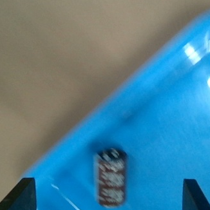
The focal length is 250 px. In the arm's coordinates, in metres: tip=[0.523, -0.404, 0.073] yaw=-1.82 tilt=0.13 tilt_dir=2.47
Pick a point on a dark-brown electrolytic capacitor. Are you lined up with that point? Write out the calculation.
Dark-brown electrolytic capacitor: pixel (112, 177)
Going straight down, the gripper lands at: (116, 159)
Offset right in the image ≈ -0.003 m
Offset up in the image ≈ -0.013 m
Image right, in the arm's axes = (cos(yaw), sin(yaw)) = (cos(-1.82), sin(-1.82)) = (-0.247, -0.969)
Image up, in the arm's axes = (-sin(yaw), cos(yaw)) = (0.969, -0.247)
Move = offset right * image right + offset up * image up = -0.003 * (-0.247, -0.969) + (-0.013) * (0.969, -0.247) = (-0.012, 0.006) m
New position = tip + move = (0.523, -0.404) + (-0.012, 0.006) = (0.511, -0.398) m
Distance to move = sqrt((-0.012)^2 + 0.006^2) = 0.013 m
Lined up (within 0.02 m)? 0.013 < 0.02, so yes
